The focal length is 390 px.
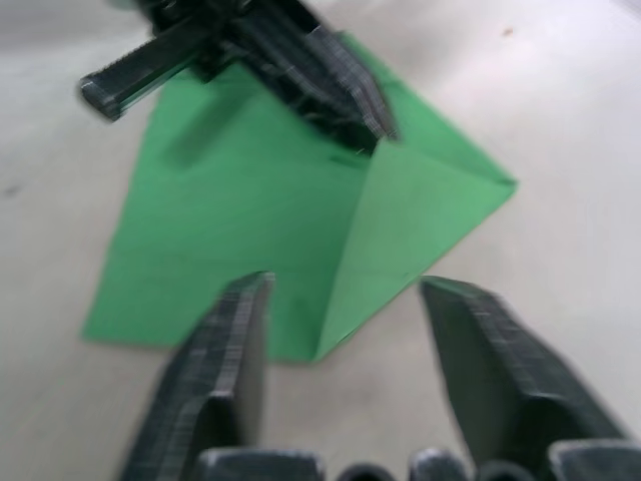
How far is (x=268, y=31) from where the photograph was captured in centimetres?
14.1

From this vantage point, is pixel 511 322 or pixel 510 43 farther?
pixel 510 43

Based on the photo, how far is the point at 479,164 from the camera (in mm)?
165

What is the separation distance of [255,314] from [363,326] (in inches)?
2.48

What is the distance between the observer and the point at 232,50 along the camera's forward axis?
0.15m

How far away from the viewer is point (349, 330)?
129 mm

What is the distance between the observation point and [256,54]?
5.66 inches

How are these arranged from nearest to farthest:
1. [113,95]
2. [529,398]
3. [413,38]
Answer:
[529,398] < [113,95] < [413,38]

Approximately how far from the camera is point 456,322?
80 mm

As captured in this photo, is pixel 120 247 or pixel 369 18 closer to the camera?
pixel 120 247

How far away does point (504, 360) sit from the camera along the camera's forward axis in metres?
0.06

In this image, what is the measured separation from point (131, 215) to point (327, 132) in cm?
8.4

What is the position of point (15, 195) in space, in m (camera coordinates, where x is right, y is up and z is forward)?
(-0.128, 0.018, 0.162)

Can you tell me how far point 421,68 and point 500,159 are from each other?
6.2 cm

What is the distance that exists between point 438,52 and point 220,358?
0.19m

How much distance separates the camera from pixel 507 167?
16.8cm

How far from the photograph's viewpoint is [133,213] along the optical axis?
155 mm

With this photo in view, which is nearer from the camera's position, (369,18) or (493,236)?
(493,236)

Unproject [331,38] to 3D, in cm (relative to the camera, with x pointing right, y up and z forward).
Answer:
(0.3, 7.3, 14.3)

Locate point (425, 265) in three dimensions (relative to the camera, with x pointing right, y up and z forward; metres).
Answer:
(0.038, -0.010, 0.143)

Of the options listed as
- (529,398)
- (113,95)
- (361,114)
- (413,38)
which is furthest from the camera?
(413,38)

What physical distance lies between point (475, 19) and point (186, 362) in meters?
0.23

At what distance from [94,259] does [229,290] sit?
98 millimetres
